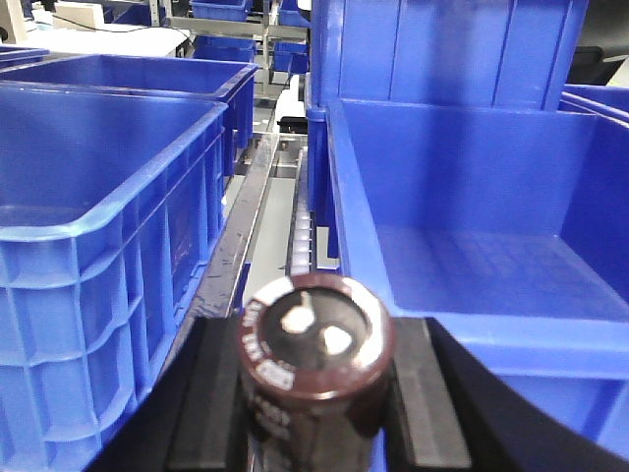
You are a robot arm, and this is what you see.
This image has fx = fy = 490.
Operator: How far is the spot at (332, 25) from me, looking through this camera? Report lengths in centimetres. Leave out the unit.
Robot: 59.2
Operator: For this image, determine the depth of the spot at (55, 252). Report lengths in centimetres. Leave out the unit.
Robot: 23.7
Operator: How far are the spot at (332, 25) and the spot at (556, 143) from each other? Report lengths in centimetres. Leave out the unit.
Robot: 30.9
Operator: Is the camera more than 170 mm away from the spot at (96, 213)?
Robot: Yes.
